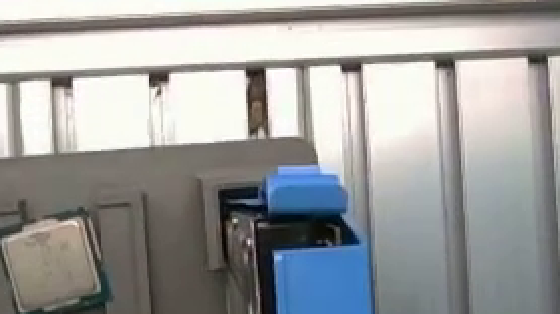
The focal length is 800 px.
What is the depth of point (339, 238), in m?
0.17
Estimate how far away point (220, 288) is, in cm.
31.7
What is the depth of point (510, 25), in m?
0.33
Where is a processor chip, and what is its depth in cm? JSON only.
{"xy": [51, 256], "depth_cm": 30.2}
